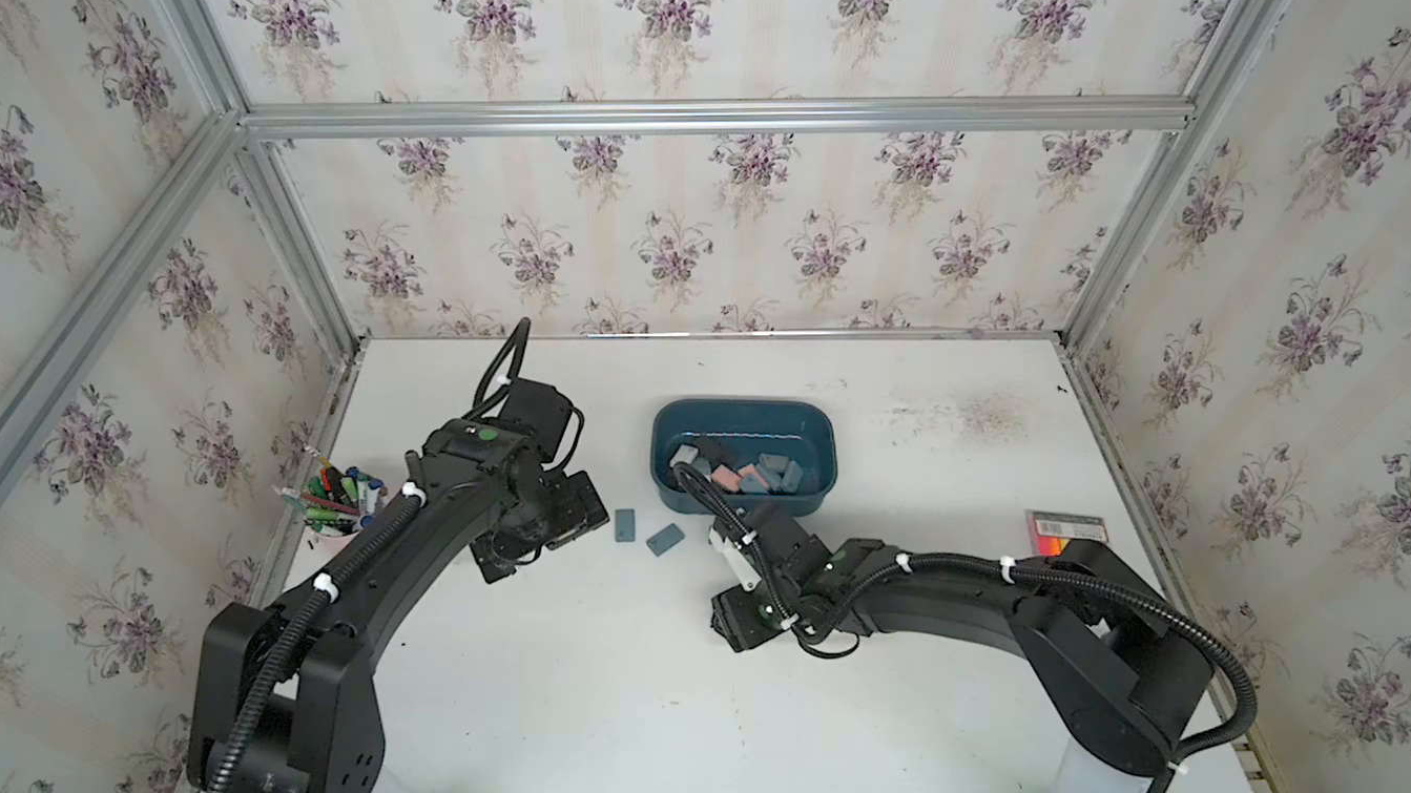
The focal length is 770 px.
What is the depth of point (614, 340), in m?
1.246
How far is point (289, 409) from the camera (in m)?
1.099
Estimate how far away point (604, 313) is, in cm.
122.1
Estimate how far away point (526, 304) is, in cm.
120.1
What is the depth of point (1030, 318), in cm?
124.9
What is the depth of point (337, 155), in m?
1.013
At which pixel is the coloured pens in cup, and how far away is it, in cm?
(329, 496), 89.8 cm
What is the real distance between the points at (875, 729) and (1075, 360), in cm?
74.4
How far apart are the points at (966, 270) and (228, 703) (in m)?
1.086
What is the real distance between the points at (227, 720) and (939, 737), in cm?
69.8
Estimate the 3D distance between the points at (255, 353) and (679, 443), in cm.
57.7
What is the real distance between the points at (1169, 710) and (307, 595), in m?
0.528
